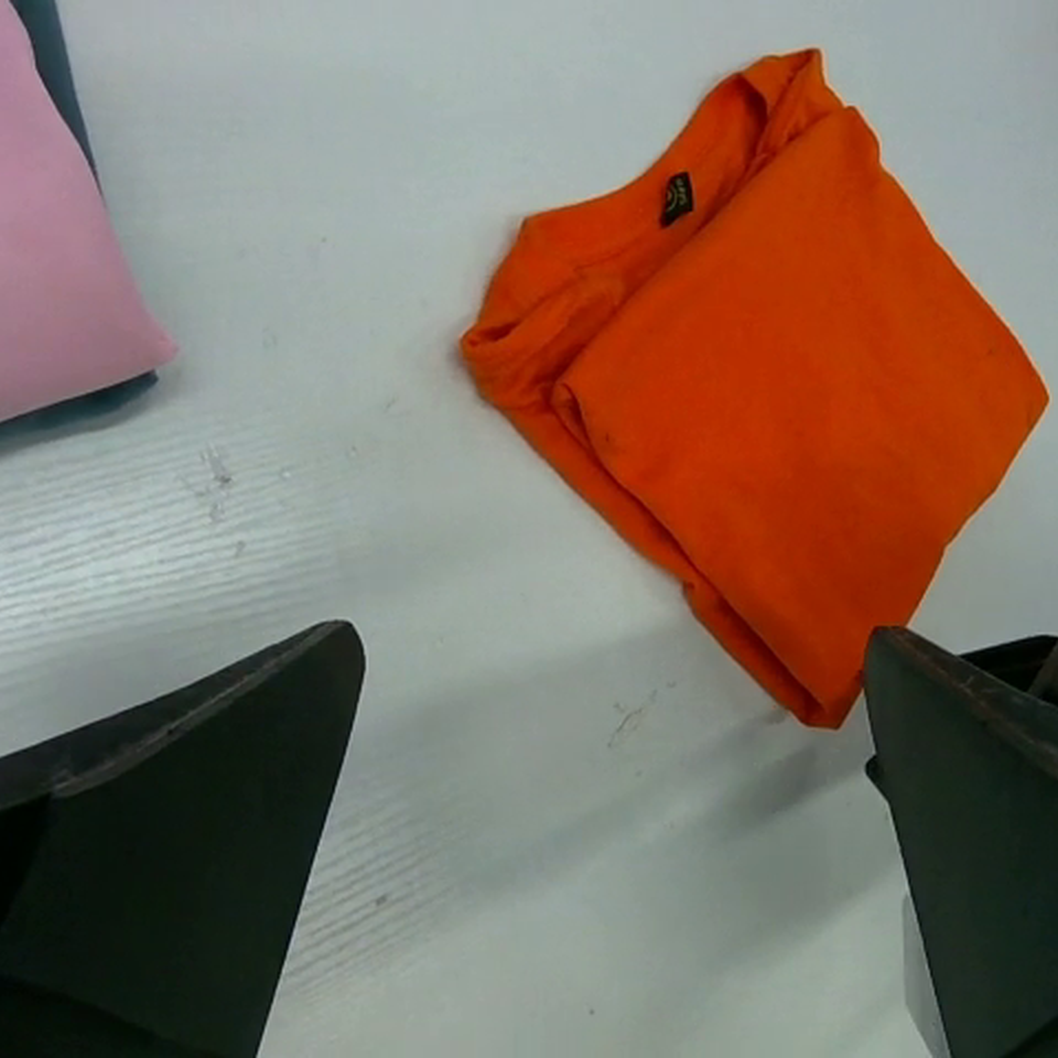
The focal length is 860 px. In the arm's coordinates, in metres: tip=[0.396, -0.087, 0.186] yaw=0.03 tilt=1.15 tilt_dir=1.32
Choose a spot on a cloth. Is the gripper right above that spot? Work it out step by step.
Cloth: pixel (737, 342)
Where the gripper would land: (369, 670)
Offset right in the image ≈ 0.130 m
Offset up in the image ≈ 0.133 m
Image right, in the arm's axes = (cos(yaw), sin(yaw)) = (cos(0.03), sin(0.03)) = (1.000, 0.030)
Image up, in the arm's axes = (-sin(yaw), cos(yaw)) = (-0.030, 1.000)
Move = offset right × image right + offset up × image up = 0.130 × (1.000, 0.030) + 0.133 × (-0.030, 1.000) = (0.126, 0.137) m
Target = tip + move = (0.396, -0.087) + (0.126, 0.137) = (0.522, 0.050) m
Distance to move = √(0.126² + 0.137²) = 0.186 m
Lined up (within 0.02 m)? 0.186 ≥ 0.02, so no
